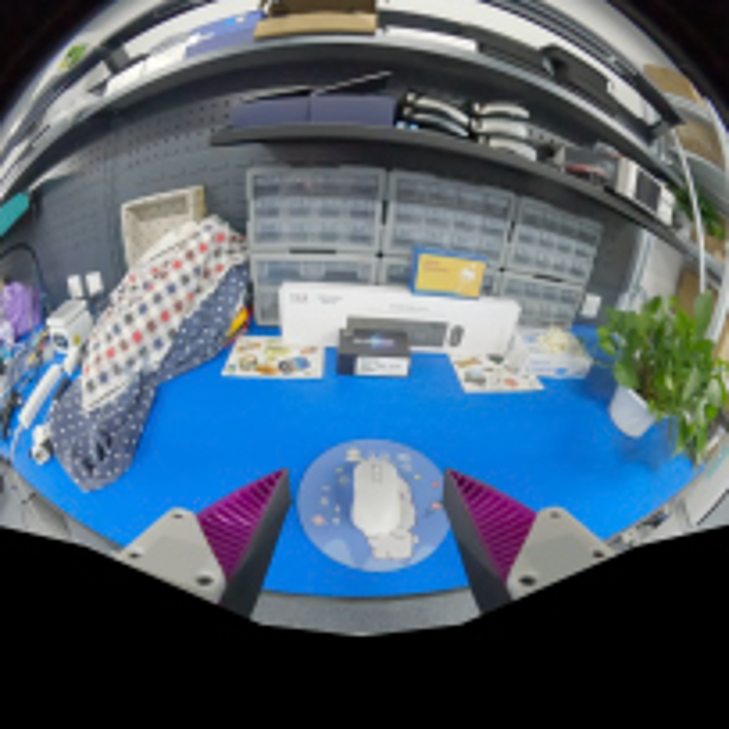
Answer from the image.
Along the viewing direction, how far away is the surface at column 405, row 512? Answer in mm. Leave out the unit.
391
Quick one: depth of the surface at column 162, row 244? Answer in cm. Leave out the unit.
57.2
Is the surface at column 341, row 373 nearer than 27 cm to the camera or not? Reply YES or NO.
NO
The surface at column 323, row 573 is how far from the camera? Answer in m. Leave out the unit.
0.317
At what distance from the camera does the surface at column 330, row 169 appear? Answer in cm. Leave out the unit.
52.1
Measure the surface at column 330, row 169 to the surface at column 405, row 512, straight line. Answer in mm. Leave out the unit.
606
